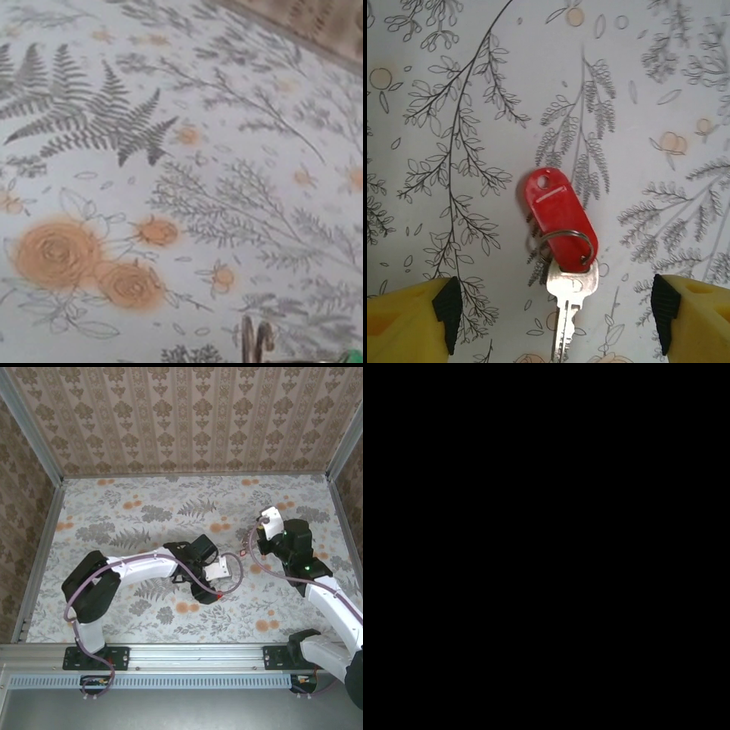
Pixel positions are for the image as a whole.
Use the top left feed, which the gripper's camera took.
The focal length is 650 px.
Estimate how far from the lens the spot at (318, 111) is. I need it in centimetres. 46.4
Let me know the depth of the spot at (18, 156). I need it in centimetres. 38.5
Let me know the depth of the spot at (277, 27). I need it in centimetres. 54.4
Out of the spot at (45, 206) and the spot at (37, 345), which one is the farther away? spot at (45, 206)
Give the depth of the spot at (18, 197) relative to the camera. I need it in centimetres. 36.7
